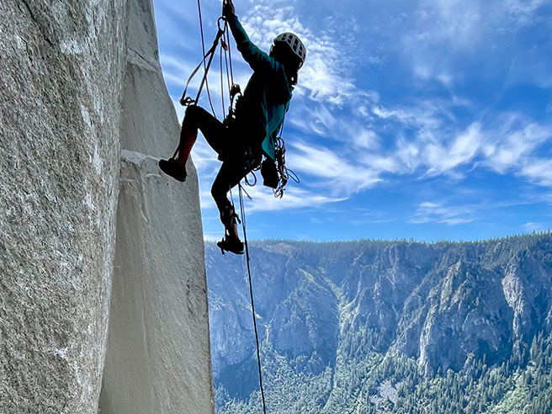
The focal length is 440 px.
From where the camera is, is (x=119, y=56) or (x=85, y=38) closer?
(x=85, y=38)

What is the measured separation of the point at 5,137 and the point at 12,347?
126cm

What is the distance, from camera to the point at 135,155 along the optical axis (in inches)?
226

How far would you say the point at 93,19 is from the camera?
357 centimetres

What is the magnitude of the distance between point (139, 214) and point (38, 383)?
9.23ft

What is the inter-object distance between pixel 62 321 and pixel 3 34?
1.84m

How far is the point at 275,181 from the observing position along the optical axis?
535 centimetres

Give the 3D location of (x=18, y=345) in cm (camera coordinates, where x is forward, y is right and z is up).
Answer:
(284, -157, -85)

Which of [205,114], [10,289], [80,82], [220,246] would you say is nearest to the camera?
[10,289]

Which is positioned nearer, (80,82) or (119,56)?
(80,82)

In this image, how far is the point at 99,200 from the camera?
3.81 meters

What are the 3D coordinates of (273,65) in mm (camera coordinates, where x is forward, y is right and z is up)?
(4253, -16, 1344)

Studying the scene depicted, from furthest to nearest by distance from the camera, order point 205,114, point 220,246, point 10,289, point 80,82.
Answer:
point 220,246, point 205,114, point 80,82, point 10,289

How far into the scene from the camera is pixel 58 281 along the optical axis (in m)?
3.15

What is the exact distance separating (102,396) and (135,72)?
3.92 meters

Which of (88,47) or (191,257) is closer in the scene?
(88,47)

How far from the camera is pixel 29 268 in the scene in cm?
294

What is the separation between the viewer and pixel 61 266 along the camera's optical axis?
3168 millimetres

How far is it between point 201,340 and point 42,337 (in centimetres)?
327

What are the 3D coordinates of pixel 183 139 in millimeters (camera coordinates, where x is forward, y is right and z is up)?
(4618, -922, 683)

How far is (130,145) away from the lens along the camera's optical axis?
5.73 meters

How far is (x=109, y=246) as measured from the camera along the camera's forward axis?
4338 millimetres

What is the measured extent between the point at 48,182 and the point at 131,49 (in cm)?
358
